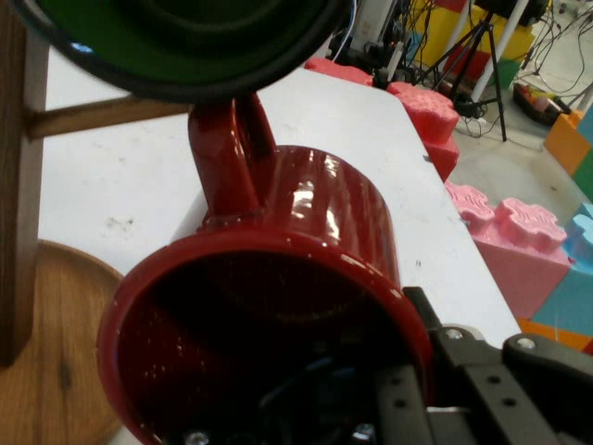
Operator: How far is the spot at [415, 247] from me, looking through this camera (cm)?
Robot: ~48.2 cm
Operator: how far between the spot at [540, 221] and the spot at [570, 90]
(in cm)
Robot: ~263.5 cm
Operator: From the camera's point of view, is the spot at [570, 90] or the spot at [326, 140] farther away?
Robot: the spot at [570, 90]
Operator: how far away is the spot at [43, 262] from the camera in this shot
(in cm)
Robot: ~32.7 cm
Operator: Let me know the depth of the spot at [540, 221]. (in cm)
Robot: ~109.4 cm
